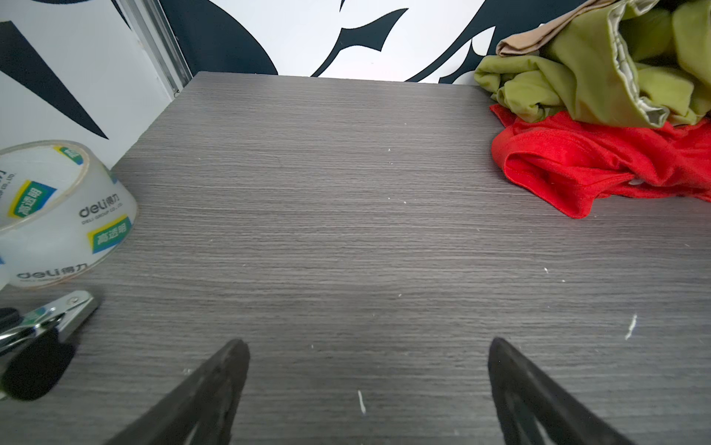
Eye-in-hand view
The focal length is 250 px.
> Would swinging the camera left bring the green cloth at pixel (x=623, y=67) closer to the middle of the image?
no
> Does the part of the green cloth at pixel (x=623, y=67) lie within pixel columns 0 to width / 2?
no
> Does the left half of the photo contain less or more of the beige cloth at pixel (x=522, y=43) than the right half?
less
